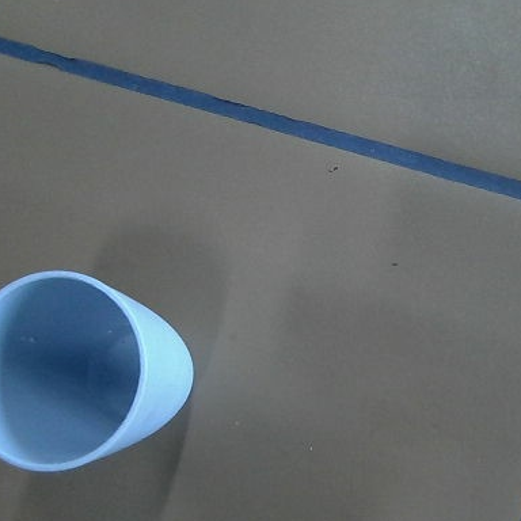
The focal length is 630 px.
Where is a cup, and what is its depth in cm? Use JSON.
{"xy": [73, 372], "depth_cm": 32.9}
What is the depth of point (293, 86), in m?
0.360
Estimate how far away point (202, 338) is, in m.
0.349
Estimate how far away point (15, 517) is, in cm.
34.6
